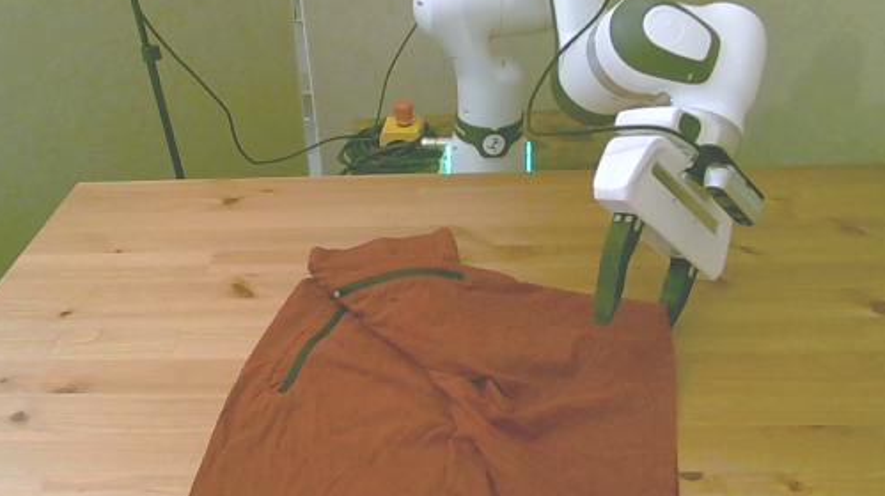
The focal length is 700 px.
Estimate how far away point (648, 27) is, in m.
0.649
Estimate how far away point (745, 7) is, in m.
0.690
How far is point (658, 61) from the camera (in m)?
0.649
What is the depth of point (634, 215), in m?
0.631
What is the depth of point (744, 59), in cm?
67.0
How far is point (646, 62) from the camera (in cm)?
65.2
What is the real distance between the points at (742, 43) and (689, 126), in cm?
11.7
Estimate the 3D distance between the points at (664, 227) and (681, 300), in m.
0.085
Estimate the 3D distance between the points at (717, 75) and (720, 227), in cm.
15.4
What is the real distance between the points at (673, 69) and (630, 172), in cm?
12.2
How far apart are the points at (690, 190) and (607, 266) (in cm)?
12.1
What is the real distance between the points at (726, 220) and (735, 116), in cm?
11.1
